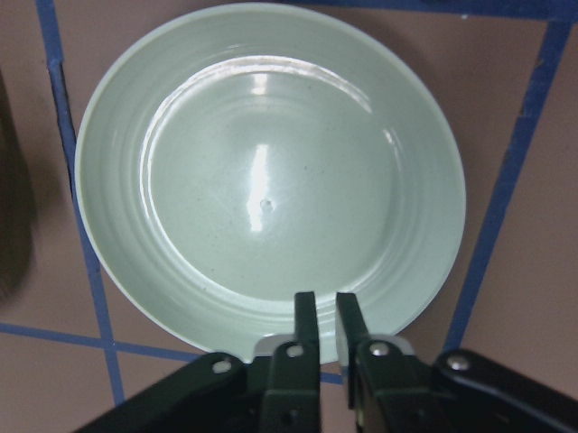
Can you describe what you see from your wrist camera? A shiny, pale green round plate lies on a brownish surface crossed by blue lines. Two dark gripper fingers reach in from the bottom, and part of a blurry dark object shows at the left edge.
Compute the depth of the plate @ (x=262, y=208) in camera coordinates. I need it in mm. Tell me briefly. The estimated depth of the plate @ (x=262, y=208) from the camera is 235 mm.
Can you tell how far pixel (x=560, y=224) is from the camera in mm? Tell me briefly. The camera sees pixel (x=560, y=224) at a depth of 221 mm.
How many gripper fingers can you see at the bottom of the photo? There are two gripper fingers.
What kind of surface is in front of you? A brownish surface with blue lines
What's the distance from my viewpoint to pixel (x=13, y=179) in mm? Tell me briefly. From the lens, pixel (x=13, y=179) is about 253 mm away.
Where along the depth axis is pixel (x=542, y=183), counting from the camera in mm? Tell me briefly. The camera is separated from pixel (x=542, y=183) by 212 mm.
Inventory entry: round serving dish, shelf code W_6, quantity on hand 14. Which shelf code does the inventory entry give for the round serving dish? The shelf code is W_6.
